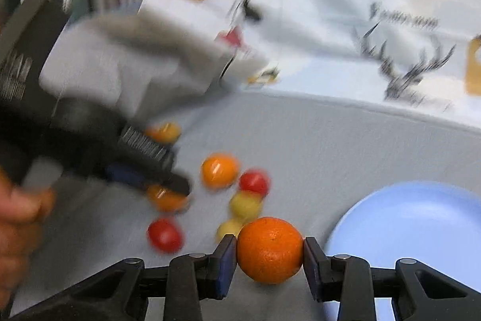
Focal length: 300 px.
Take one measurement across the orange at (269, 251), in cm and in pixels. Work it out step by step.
Real size ≈ 3.3 cm
Edges: (269, 216), (269, 284)
Size in the image = 284 - 216 = 68 px
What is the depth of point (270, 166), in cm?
33.2
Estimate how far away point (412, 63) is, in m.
0.462
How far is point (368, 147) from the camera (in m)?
0.347
